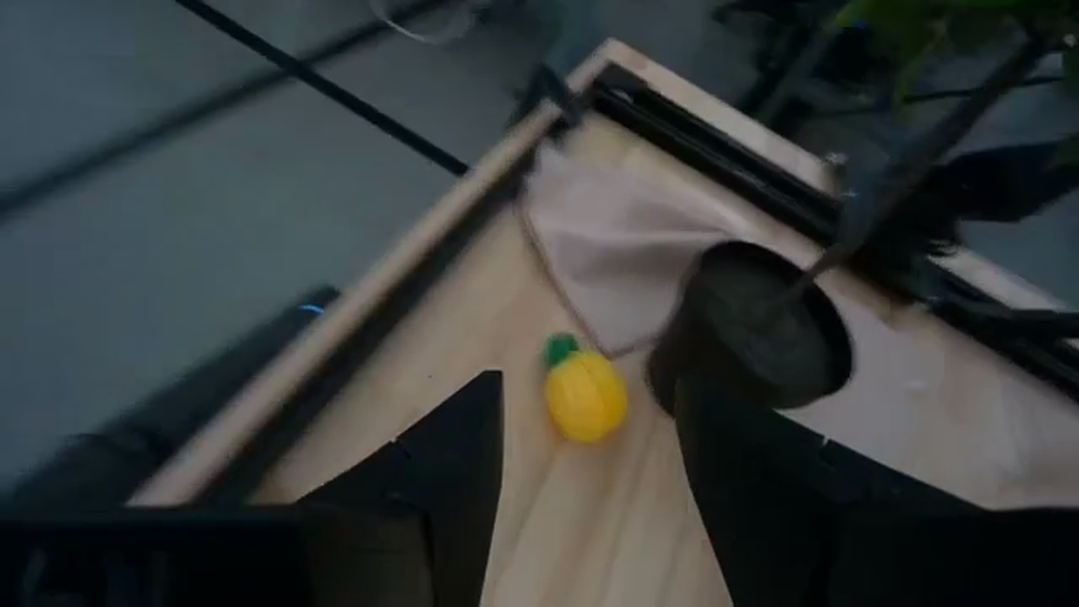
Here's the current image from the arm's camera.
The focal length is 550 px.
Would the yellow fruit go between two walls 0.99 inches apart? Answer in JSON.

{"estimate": false}

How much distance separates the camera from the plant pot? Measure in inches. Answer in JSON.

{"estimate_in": 13.5}

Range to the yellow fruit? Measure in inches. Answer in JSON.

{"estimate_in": 13.2}

